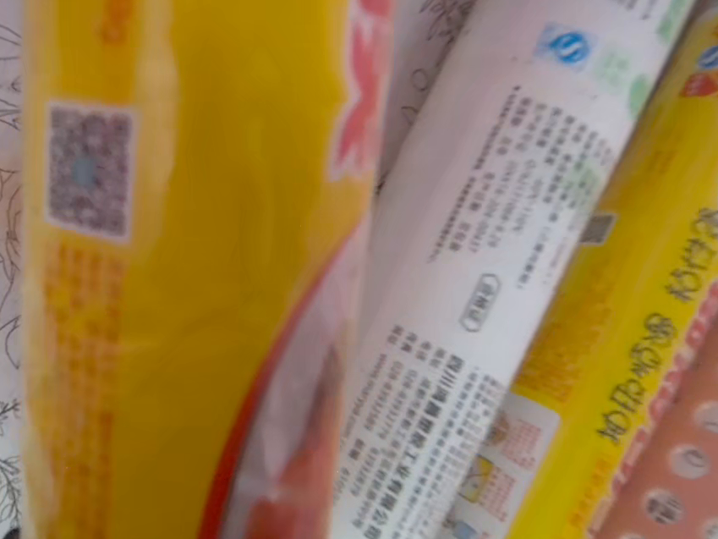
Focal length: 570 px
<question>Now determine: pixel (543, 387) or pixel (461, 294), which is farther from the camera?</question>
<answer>Farther: pixel (543, 387)</answer>
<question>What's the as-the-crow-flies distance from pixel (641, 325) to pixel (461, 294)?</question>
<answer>Roughly 68 millimetres in a straight line.</answer>
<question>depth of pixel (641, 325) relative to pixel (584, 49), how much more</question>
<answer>Pixel (641, 325) sits 35 millimetres further back.</answer>
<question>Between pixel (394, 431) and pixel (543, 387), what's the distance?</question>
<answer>Close to 64 millimetres.</answer>
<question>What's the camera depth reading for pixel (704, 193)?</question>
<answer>Roughly 197 millimetres from the viewpoint.</answer>
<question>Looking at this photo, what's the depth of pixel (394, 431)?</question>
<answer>Maybe 141 millimetres.</answer>
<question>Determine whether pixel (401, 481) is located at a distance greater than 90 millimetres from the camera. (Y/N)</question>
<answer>Y</answer>
